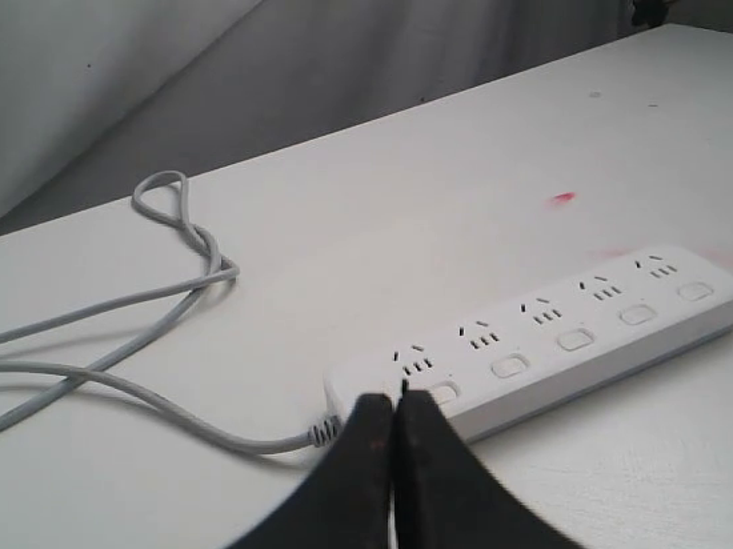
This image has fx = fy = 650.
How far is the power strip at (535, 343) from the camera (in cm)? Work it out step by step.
True span: about 6.5 cm
Edge pixels: (517, 297), (558, 403)
Span in pixels = sqrt((558 - 517)^2 + (403 - 297)^2) = 114 px
Distance from the camera = focal length * true span / span in pixels = 650 * 6.5 / 114 = 37.1 cm
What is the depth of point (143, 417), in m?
0.379
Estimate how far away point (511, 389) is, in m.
0.319
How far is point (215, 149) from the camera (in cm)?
88.6
